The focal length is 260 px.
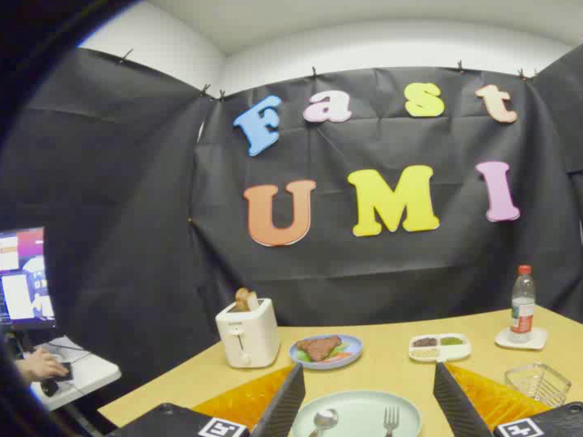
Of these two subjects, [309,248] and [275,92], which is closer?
[309,248]

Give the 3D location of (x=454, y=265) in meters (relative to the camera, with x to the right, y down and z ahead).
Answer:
(0.611, 0.200, 0.847)

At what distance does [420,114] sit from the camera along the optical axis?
38.97 inches

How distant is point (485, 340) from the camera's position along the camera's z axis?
474mm

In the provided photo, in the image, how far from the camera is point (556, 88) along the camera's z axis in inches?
24.16

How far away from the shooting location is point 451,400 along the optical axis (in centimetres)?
7.7

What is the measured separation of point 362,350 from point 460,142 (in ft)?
3.282

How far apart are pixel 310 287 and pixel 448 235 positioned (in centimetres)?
59.6

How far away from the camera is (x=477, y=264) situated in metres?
0.815

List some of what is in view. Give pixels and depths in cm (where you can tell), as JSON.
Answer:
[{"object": "white toaster", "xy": [248, 332], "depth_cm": 55.6}, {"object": "wire cutlery holder", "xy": [538, 383]}, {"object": "spoon", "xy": [321, 423], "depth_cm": 29.6}, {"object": "fork", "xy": [389, 425], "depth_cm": 26.2}, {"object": "small divided dish", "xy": [440, 348], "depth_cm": 49.1}, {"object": "bottle", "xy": [522, 302], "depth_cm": 39.4}]

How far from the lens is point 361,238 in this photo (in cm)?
98.9

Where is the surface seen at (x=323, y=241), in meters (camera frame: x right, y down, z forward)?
(0.125, 0.103, 1.033)

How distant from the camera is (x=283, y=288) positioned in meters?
1.047

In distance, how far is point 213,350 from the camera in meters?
0.704

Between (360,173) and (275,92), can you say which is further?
(275,92)

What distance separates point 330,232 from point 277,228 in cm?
22.4

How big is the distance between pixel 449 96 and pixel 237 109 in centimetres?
105.2

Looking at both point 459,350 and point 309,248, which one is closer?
point 459,350
